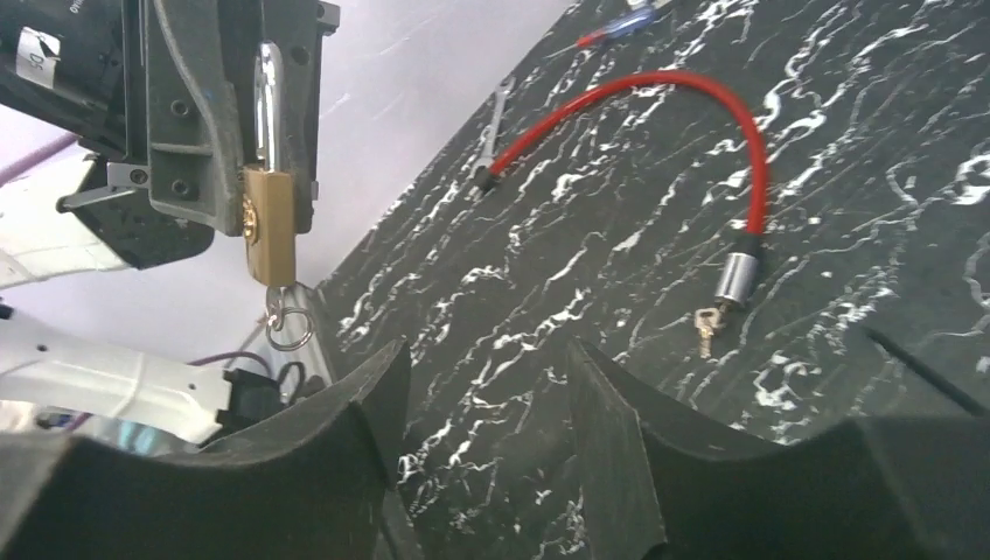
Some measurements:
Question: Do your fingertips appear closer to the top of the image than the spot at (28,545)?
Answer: yes

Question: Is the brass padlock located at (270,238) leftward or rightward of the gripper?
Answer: left

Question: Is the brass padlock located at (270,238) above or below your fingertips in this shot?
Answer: above

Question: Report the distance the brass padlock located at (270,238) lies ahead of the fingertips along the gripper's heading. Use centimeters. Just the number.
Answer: 1.8

